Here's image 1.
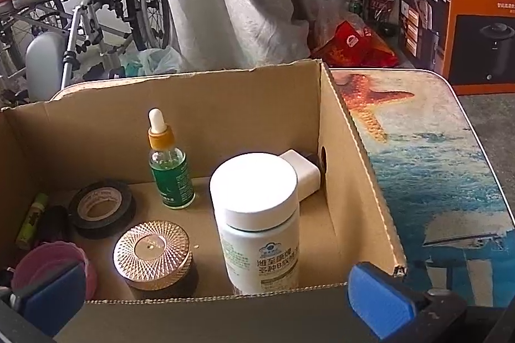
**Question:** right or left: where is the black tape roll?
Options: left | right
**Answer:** left

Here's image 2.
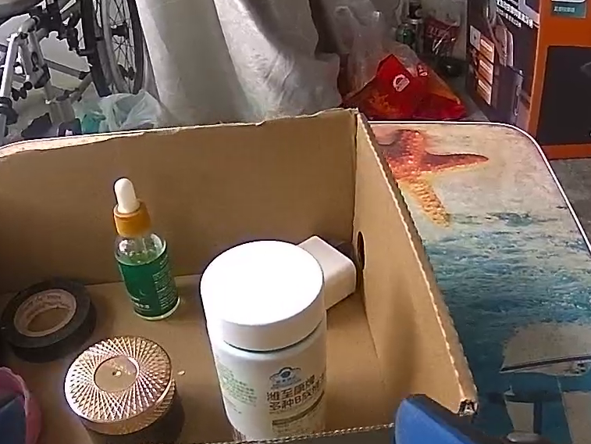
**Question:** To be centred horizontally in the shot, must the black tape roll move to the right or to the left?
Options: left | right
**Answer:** right

